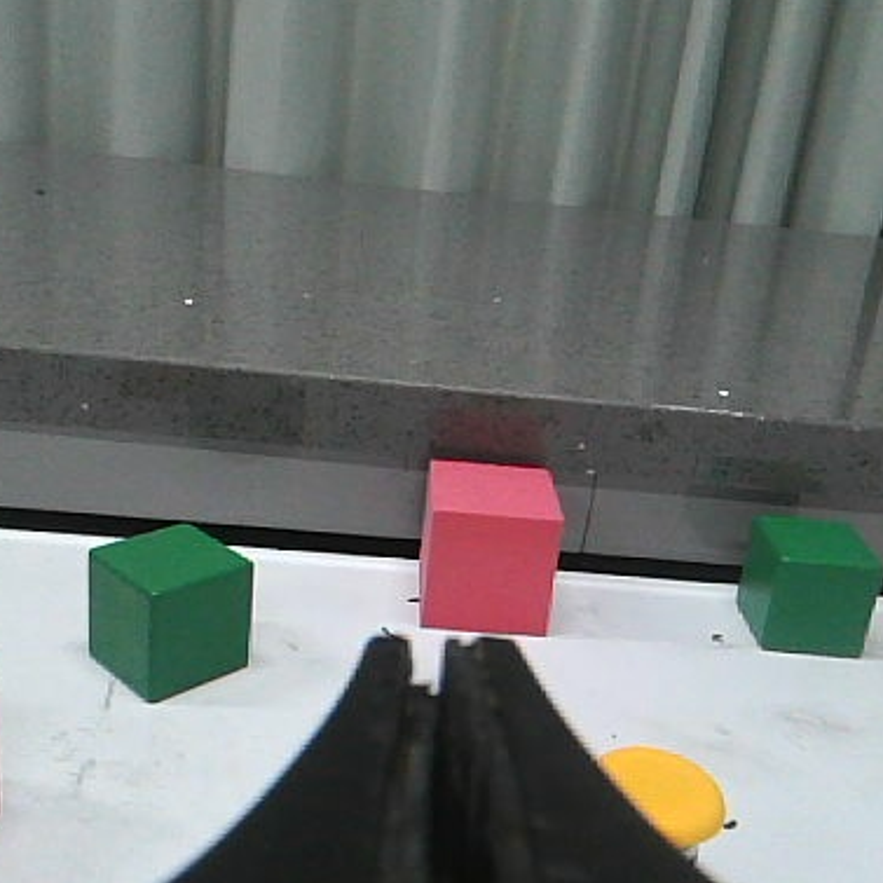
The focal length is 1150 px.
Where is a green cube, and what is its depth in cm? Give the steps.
Pixel: (167, 591)
Edges: (170, 528), (170, 694)
Size in the image = 694 - 528 = 166 px
Physical size: about 6.9 cm
Distance from the camera = focal length * physical size / size in the image = 1150 * 6.9 / 166 = 47.8 cm
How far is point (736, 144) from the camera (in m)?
1.18
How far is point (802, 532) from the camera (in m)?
0.56
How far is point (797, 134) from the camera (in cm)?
116.4
